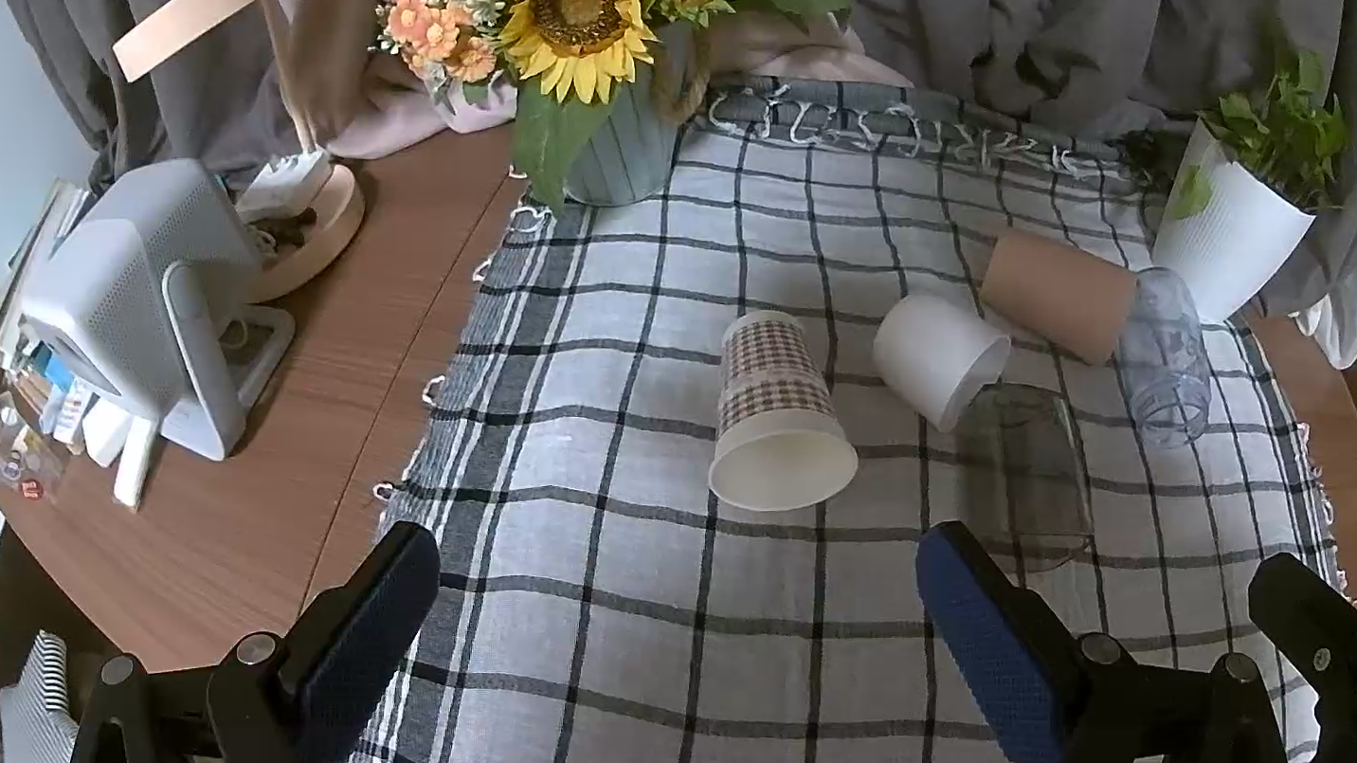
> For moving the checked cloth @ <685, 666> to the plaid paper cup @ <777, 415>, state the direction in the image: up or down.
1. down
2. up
2
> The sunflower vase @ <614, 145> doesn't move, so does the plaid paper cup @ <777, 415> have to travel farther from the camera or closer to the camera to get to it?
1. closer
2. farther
2
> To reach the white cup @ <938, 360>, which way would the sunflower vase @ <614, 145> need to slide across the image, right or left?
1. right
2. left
1
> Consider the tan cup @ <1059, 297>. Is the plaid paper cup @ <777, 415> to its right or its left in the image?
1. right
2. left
2
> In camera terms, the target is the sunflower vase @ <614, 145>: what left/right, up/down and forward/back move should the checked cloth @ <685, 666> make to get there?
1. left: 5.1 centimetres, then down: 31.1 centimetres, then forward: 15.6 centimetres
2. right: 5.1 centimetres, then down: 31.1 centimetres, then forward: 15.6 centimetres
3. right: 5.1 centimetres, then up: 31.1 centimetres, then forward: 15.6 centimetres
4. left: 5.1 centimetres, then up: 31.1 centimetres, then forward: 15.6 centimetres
4
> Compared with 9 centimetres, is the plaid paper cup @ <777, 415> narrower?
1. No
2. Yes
2
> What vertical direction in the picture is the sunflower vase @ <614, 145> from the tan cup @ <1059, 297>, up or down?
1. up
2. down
1
